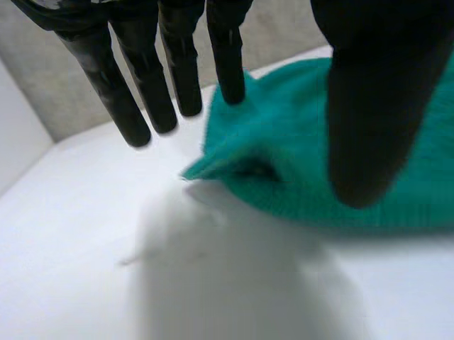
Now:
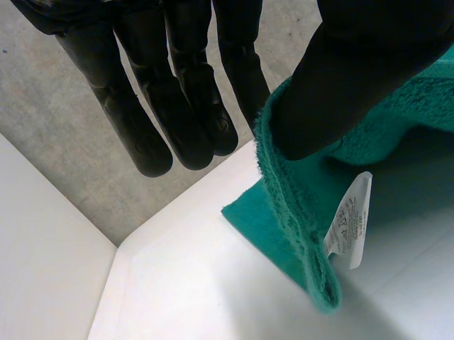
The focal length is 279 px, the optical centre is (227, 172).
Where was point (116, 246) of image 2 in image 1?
[54, 141]
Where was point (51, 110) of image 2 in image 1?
out of view
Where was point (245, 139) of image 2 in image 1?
[210, 80]
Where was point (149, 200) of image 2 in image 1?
[99, 109]
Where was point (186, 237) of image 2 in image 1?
[117, 145]
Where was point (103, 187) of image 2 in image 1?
[54, 79]
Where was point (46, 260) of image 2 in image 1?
out of view
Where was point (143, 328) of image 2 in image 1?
[43, 202]
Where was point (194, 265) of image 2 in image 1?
[110, 165]
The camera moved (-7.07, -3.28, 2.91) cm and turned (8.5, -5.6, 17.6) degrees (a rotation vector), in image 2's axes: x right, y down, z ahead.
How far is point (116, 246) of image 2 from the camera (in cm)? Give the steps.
In image 1: (54, 141)
Lens distortion: small
Corrected for the turn = (54, 141) rotated by (-8.5, 5.6, -17.6) degrees = (93, 230)
Disparity in x = 93 - 116 = -23 px
Pixels from centre = 93 - 227 = -134 px
Depth = (focal length * move right - pixels from centre * move ahead) / disparity = (279 * (-7.07) - (-134) * 2.91) / (-23) = (-1972.53 - (-389.94)) / (-23) = -1582.59 / (-23) = 68.8 cm
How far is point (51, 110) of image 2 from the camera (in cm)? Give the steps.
In image 1: out of view, so can't triangulate
Estimated depth ~ 60.9 cm
